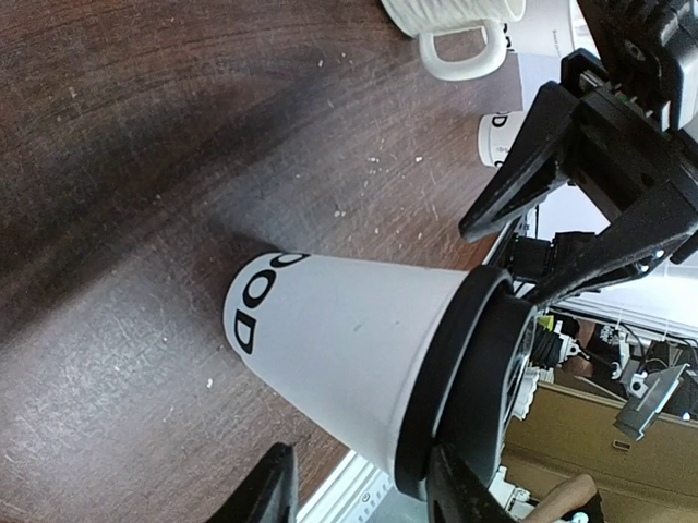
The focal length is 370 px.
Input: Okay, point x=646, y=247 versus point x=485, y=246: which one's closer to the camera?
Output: point x=646, y=247
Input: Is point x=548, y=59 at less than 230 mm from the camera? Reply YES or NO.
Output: NO.
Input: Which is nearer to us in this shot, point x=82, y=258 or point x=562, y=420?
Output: point x=82, y=258
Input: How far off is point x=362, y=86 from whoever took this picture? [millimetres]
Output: 215
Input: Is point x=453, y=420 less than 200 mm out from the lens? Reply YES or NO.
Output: YES.
